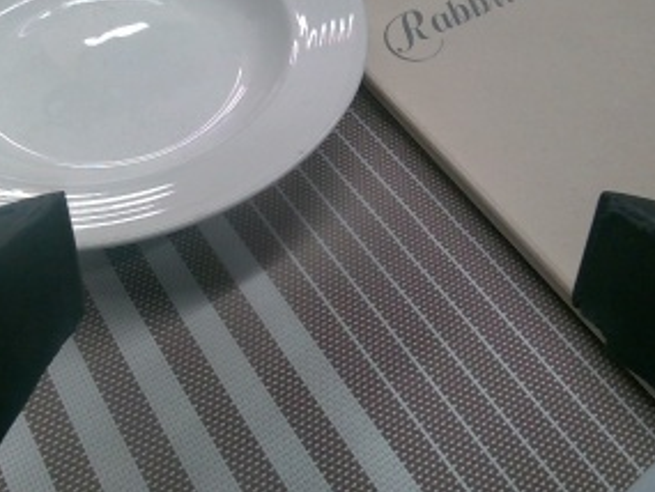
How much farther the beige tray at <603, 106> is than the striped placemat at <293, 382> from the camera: 3.0 inches.
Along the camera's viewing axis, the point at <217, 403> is 6.1 inches out.
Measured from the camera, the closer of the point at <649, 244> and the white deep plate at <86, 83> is the point at <649, 244>.
